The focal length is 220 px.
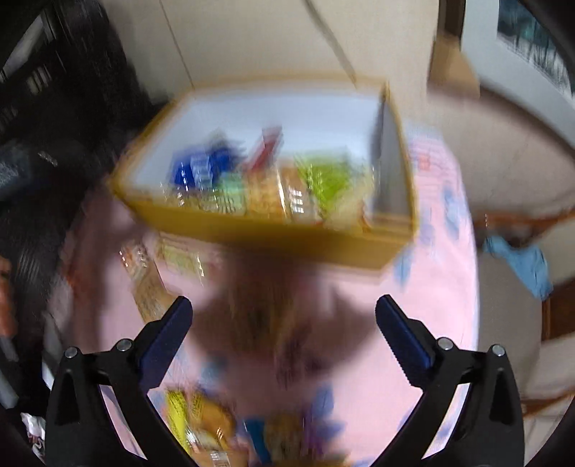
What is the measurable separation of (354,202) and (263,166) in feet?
0.53

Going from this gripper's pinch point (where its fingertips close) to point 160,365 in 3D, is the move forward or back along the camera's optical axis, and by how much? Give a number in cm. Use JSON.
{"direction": "back", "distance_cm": 6.3}

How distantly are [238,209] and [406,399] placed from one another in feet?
0.87

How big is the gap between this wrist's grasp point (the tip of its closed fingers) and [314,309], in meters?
0.12

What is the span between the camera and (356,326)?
21.7cm

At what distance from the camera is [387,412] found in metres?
0.16

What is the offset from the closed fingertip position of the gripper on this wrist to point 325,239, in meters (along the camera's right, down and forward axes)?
(0.031, -0.034, 0.047)

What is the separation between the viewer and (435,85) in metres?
0.26

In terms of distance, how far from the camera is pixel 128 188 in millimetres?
231

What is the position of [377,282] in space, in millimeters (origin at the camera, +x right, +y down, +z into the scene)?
(106, 54, 235)

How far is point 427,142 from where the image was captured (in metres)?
0.33

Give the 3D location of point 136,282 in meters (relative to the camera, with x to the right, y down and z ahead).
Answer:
(-0.217, 0.068, 0.264)

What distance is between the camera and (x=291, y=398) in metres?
0.19

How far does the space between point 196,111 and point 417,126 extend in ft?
1.41

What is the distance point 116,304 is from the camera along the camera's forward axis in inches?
10.31

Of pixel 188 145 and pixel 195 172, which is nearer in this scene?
pixel 195 172

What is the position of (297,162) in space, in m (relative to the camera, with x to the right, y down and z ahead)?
(0.016, -0.099, 0.289)

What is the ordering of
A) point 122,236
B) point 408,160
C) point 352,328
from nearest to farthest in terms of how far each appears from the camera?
point 408,160 → point 352,328 → point 122,236

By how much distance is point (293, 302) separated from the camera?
0.785ft

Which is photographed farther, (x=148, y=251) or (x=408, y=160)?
(x=148, y=251)

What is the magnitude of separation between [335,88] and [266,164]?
158 millimetres

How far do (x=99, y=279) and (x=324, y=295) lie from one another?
38.0 cm

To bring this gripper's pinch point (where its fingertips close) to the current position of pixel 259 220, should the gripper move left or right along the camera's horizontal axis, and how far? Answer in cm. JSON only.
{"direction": "left", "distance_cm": 2.1}

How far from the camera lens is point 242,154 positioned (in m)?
0.35

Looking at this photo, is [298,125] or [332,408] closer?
[332,408]

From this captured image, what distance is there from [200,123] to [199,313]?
0.33 meters

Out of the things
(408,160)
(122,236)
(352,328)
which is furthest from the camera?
(122,236)
